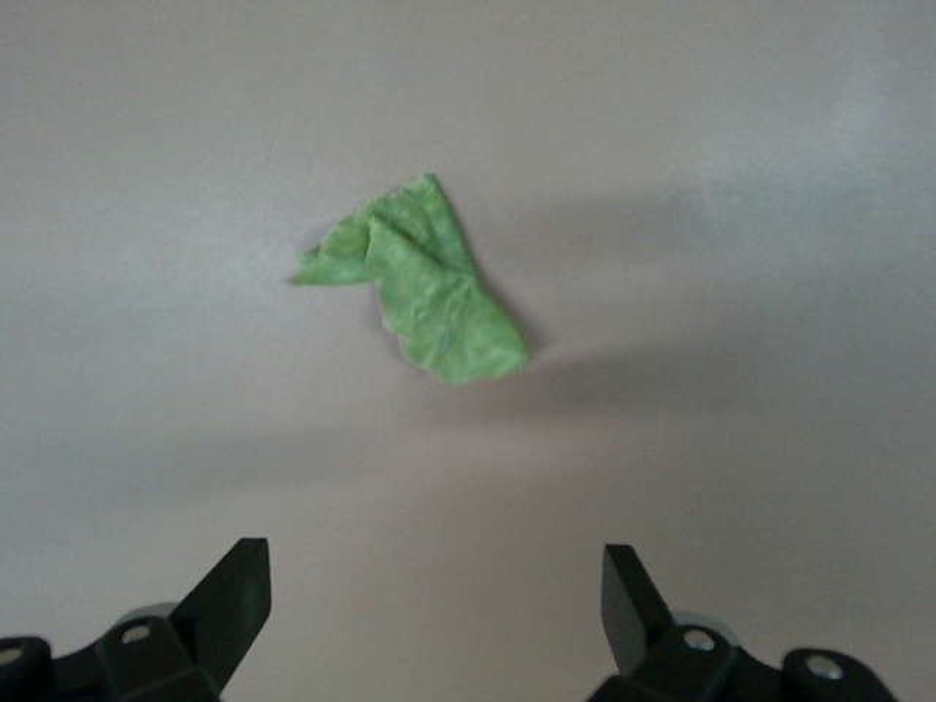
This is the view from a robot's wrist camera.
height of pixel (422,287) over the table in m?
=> 0.021
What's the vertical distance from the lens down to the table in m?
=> 0.309
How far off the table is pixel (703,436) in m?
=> 0.000
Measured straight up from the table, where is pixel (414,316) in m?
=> 0.019
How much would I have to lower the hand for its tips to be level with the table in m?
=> 0.158
